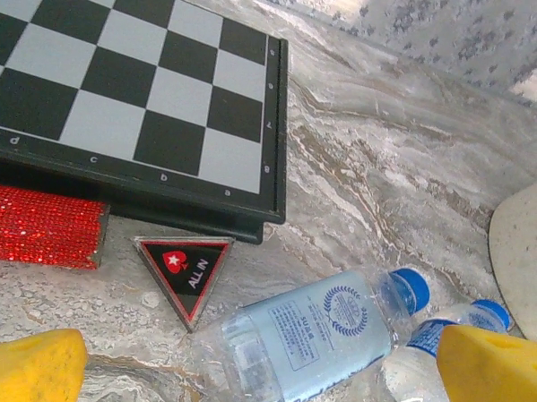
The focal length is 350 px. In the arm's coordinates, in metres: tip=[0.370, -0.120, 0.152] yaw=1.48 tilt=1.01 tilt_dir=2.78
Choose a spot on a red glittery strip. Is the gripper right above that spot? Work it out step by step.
Red glittery strip: at (30, 224)
Spot straight below the gripper: (168, 379)
Offset right in the picture ≈ -0.083 m
Offset up in the picture ≈ 0.065 m
Picture right, in the arm's axes = (cos(yaw), sin(yaw)) = (cos(1.48), sin(1.48)) = (0.091, 0.996)
Picture up, in the arm's axes = (-sin(yaw), cos(yaw)) = (-0.996, 0.091)
Move = offset right × picture right + offset up × picture up = -0.083 × (0.091, 0.996) + 0.065 × (-0.996, 0.091) = (-0.072, -0.077) m
Target = tip + move = (0.370, -0.120) + (-0.072, -0.077) = (0.298, -0.197) m
Distance to move = √((-0.072)² + (-0.077)²) = 0.105 m
Lined up (within 0.02 m)? 0.105 ≥ 0.02, so no
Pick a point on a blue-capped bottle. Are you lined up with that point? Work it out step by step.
Blue-capped bottle: at (307, 346)
Spot straight below the gripper: (168, 379)
Offset right in the picture ≈ 0.059 m
Offset up in the picture ≈ 0.014 m
Picture right, in the arm's axes = (cos(yaw), sin(yaw)) = (cos(1.48), sin(1.48)) = (0.091, 0.996)
Picture up, in the arm's axes = (-sin(yaw), cos(yaw)) = (-0.996, 0.091)
Move = offset right × picture right + offset up × picture up = 0.059 × (0.091, 0.996) + 0.014 × (-0.996, 0.091) = (-0.009, 0.060) m
Target = tip + move = (0.370, -0.120) + (-0.009, 0.060) = (0.361, -0.060) m
Distance to move = √((-0.009)² + 0.060²) = 0.061 m
Lined up (within 0.02 m)? 0.061 ≥ 0.02, so no
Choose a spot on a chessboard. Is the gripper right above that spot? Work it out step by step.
Chessboard: at (125, 98)
Spot straight below the gripper: (168, 379)
Offset right in the picture ≈ -0.055 m
Offset up in the picture ≈ 0.157 m
Picture right, in the arm's axes = (cos(yaw), sin(yaw)) = (cos(1.48), sin(1.48)) = (0.091, 0.996)
Picture up, in the arm's axes = (-sin(yaw), cos(yaw)) = (-0.996, 0.091)
Move = offset right × picture right + offset up × picture up = -0.055 × (0.091, 0.996) + 0.157 × (-0.996, 0.091) = (-0.161, -0.040) m
Target = tip + move = (0.370, -0.120) + (-0.161, -0.040) = (0.209, -0.160) m
Distance to move = √((-0.161)² + (-0.040)²) = 0.166 m
Lined up (within 0.02 m)? 0.166 ≥ 0.02, so no
